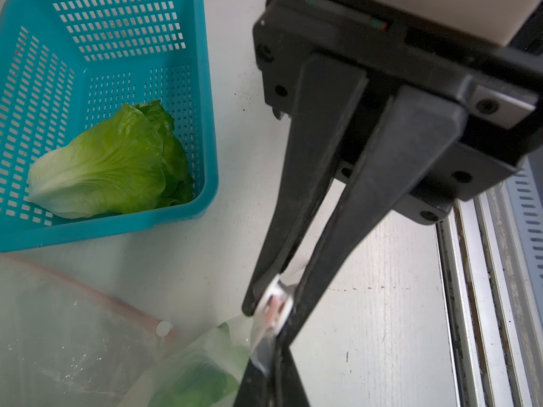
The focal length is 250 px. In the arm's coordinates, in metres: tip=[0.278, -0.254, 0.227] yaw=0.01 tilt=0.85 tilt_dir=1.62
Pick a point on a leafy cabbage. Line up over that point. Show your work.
Leafy cabbage: pixel (119, 170)
Spot straight below the gripper: (282, 325)
Gap right in the image ≈ -0.171 m
Gap up in the image ≈ 0.147 m
Image right, in the arm's axes = (cos(yaw), sin(yaw)) = (cos(0.01), sin(0.01)) = (1.000, 0.010)
Image up, in the arm's axes = (-sin(yaw), cos(yaw)) = (-0.010, 1.000)
Move = gap right · image right + gap up · image up = -0.171 · (1.000, 0.010) + 0.147 · (-0.010, 1.000) = (-0.172, 0.145) m
Goal = tip + move = (0.278, -0.254) + (-0.172, 0.145) = (0.106, -0.109) m
Length of the move = √((-0.172)² + 0.145²) = 0.225 m
Lined up to begin with (within 0.02 m)? 0.225 ≥ 0.02, so no
